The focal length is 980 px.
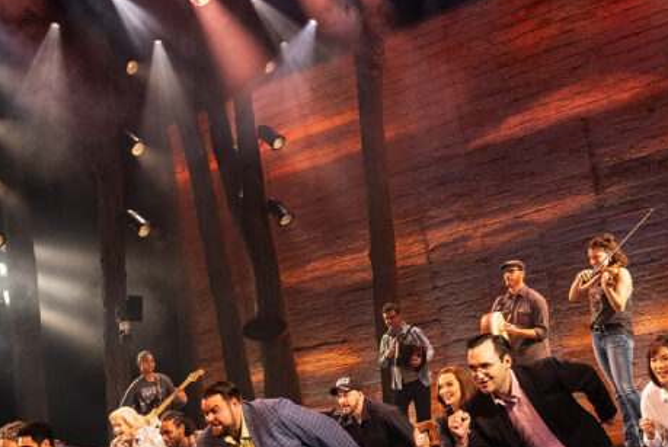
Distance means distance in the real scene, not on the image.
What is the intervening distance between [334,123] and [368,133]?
1229mm

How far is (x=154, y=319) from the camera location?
13616 mm

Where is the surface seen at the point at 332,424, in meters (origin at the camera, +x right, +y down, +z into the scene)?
(-0.01, 1.03, 4.97)

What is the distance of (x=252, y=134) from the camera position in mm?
12272

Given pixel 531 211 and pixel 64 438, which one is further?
pixel 64 438

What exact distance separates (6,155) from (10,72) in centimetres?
104

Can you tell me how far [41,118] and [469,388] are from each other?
361 inches

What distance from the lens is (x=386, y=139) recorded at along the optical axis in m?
12.0

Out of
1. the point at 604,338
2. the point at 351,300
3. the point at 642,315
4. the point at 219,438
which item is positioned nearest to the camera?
the point at 219,438

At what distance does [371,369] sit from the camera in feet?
39.2

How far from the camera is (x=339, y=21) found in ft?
39.5

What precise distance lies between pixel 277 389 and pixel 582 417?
7.86 meters

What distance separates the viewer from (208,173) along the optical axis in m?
12.8

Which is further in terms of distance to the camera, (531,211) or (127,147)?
(127,147)

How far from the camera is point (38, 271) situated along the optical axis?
1414 cm

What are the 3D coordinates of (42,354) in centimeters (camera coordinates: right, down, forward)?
(-384, 174, 1312)

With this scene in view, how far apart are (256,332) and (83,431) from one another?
10.2ft

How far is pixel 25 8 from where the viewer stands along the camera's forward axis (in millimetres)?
12101

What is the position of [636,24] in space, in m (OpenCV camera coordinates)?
(3.20, -2.10, 10.28)

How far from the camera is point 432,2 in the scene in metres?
11.7

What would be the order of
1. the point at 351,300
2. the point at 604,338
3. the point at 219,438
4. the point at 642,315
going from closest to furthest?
1. the point at 219,438
2. the point at 604,338
3. the point at 642,315
4. the point at 351,300

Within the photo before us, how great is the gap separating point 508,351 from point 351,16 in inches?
318
